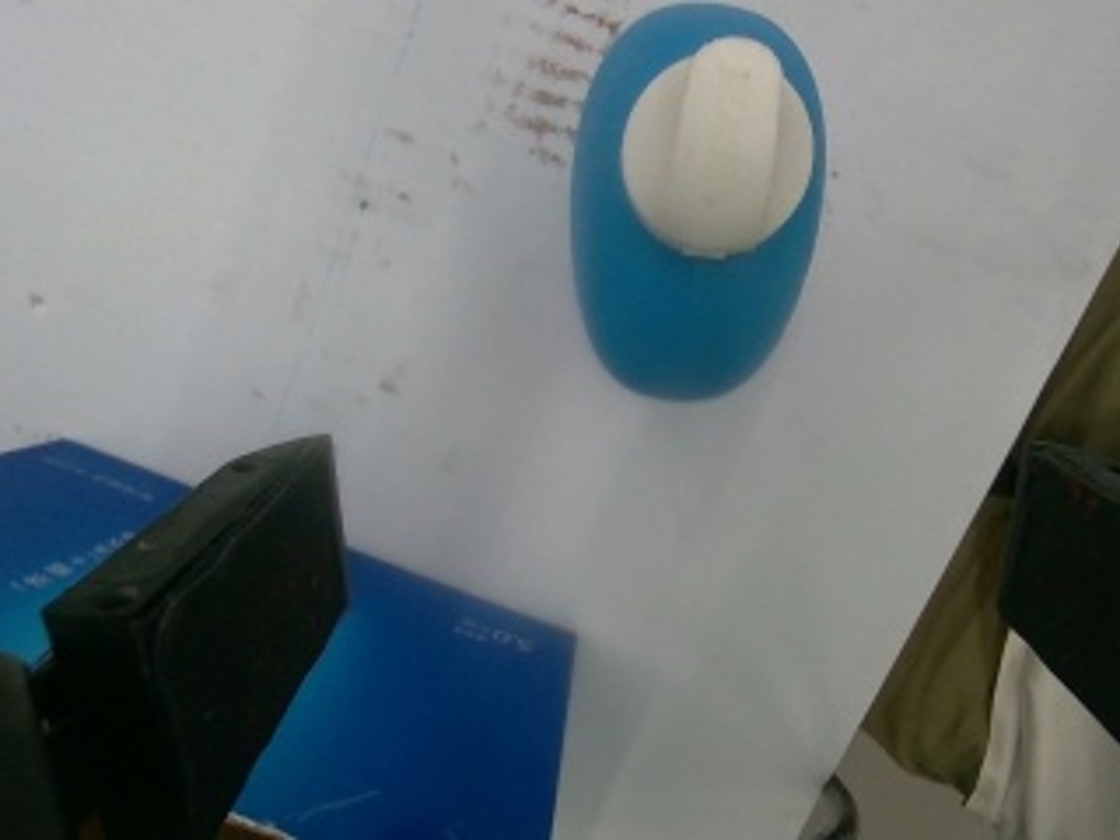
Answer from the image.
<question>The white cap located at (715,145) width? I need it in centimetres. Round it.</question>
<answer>around 3 centimetres</answer>
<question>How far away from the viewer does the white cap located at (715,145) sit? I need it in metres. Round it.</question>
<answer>around 0.12 metres</answer>
